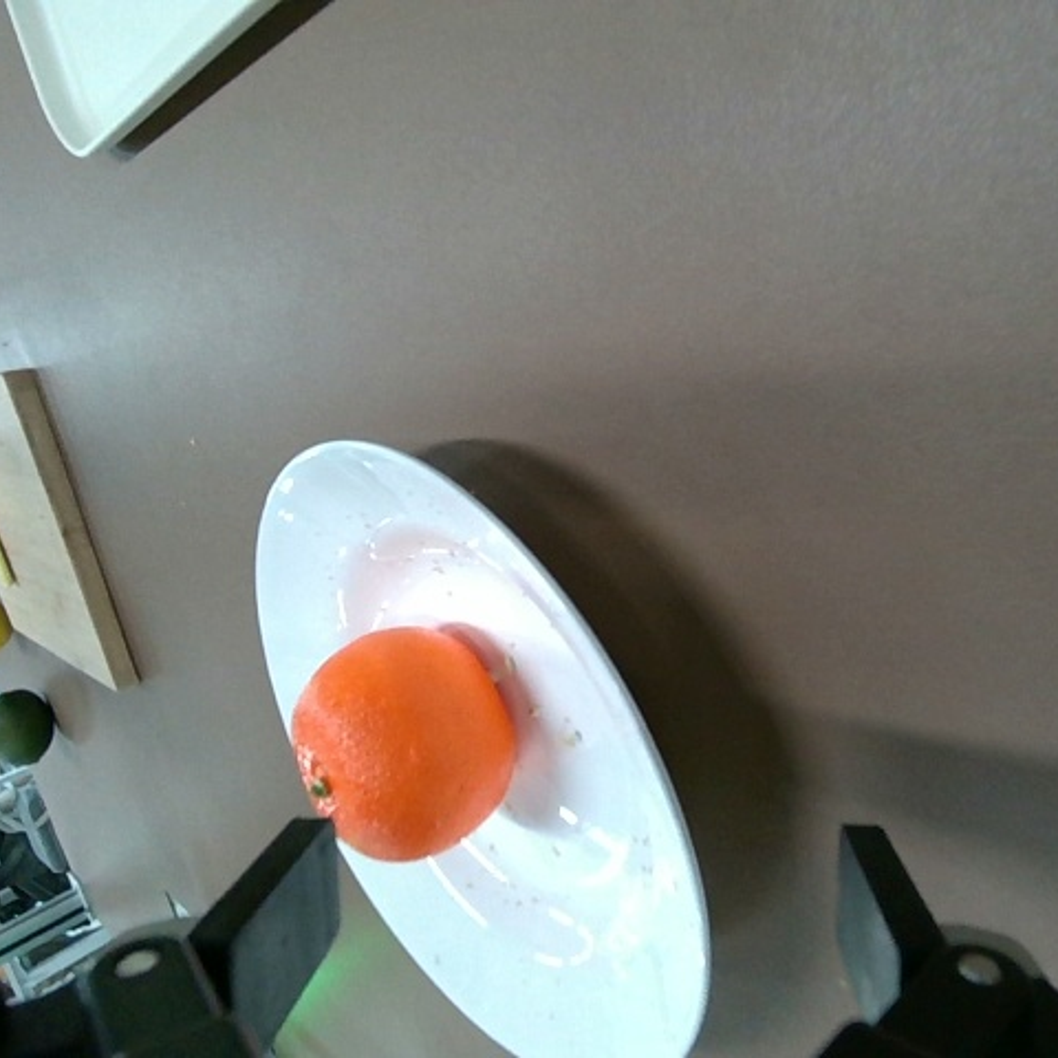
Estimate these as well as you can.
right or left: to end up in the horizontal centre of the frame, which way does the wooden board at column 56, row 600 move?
Right.
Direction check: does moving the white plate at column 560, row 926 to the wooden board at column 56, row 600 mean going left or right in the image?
Left.
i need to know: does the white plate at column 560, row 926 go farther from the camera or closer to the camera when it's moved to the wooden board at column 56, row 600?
Farther.
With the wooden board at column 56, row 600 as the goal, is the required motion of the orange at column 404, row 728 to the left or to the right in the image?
Left.
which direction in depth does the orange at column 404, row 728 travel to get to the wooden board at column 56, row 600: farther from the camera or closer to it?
Farther.
